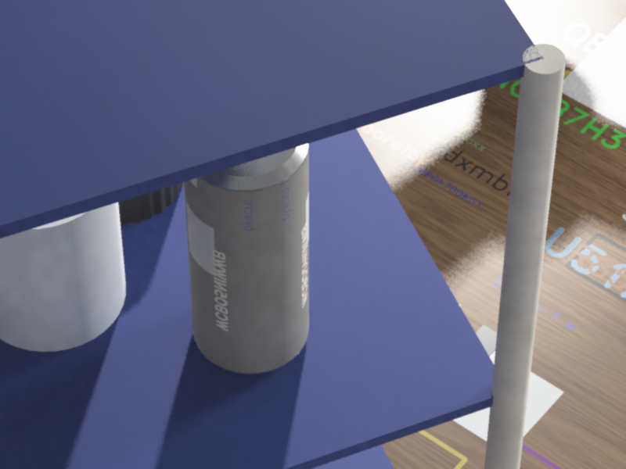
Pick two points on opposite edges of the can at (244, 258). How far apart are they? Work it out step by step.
Physical size ≈ 5.2 cm
Opposite edges: (188, 259), (308, 258)
Apparent size = √((308 - 188)² + (259 - 258)²) = 120 px
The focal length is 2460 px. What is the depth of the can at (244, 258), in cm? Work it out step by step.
Depth = focal length × physical size / apparent size = 2460 × 5.2 / 120 = 106.6 cm
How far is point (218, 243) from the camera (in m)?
1.041
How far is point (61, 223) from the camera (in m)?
1.057
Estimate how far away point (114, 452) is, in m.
1.085
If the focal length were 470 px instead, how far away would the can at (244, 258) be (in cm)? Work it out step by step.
Depth = focal length × physical size / apparent size = 470 × 5.2 / 120 = 20.4 cm
